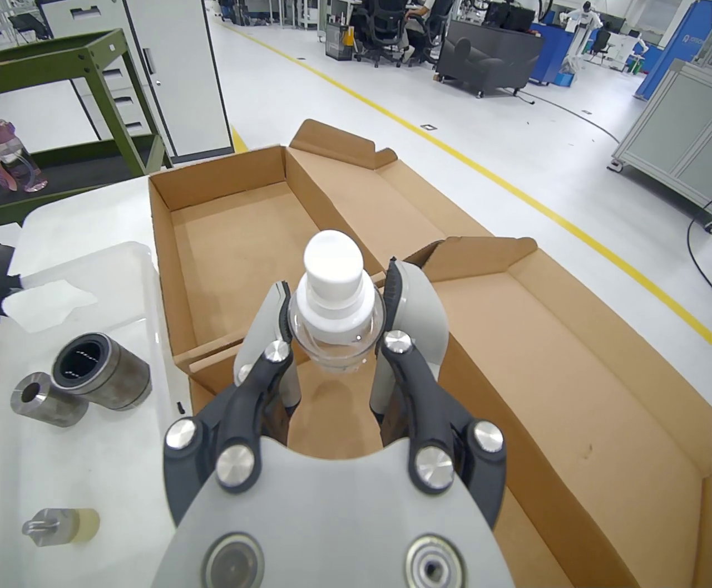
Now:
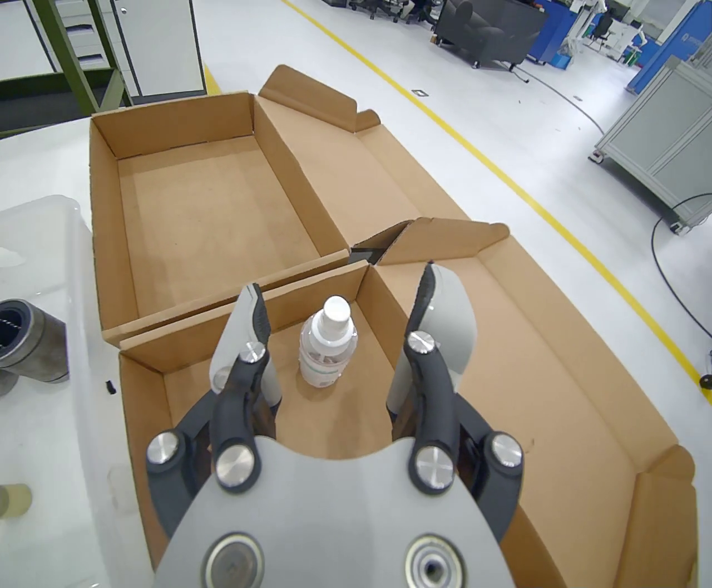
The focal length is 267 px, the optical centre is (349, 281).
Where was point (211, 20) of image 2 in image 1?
[234, 85]
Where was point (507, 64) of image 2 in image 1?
[511, 90]
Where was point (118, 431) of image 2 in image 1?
hidden
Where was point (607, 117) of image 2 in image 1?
[619, 126]
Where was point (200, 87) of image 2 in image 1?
[228, 144]
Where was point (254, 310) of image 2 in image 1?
moved
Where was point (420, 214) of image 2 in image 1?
[447, 235]
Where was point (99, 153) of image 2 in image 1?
[157, 206]
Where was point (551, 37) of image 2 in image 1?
[551, 58]
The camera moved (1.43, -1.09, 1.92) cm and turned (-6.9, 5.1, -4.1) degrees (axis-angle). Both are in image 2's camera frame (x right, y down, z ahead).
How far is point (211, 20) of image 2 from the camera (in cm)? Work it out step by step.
In image 1: (234, 85)
Lens distortion: too large to triangulate
Estimated depth ~ 229.0 cm
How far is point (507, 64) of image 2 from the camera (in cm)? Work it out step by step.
In image 1: (511, 90)
Lens distortion: too large to triangulate
Estimated depth ~ 305.8 cm
